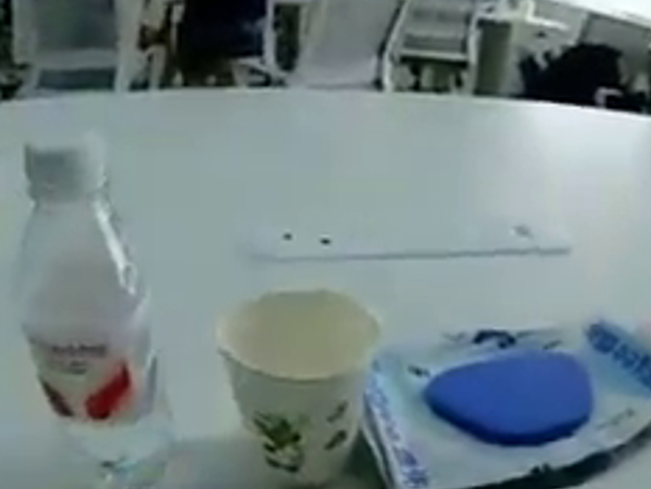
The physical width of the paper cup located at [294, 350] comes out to 5.8 centimeters.
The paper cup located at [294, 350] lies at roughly 28.4 centimeters from the camera.
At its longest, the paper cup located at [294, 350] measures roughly 9.6 centimeters.
